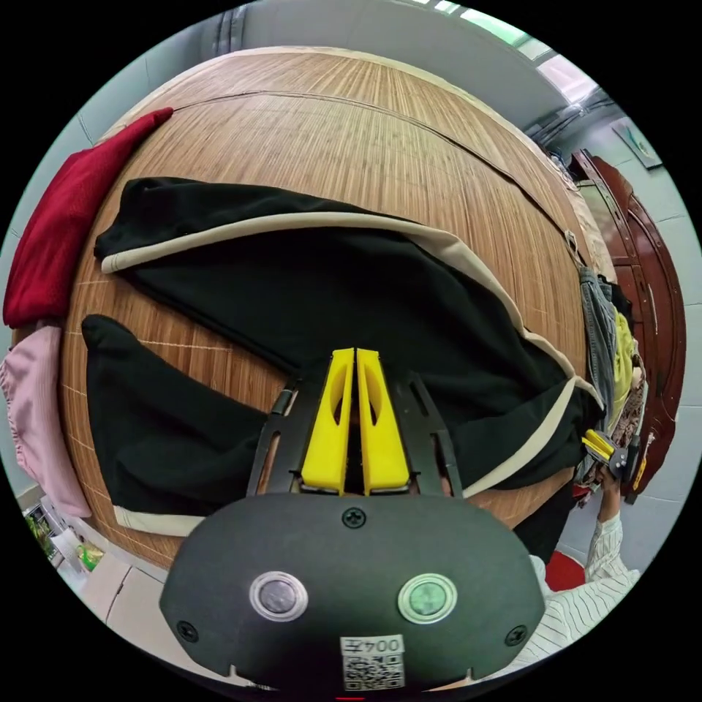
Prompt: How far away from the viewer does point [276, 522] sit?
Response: 4.3 cm

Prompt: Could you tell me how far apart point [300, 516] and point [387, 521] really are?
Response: 2.4 cm

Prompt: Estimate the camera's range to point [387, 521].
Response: 4.5 cm

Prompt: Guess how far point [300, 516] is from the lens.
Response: 4.5 cm

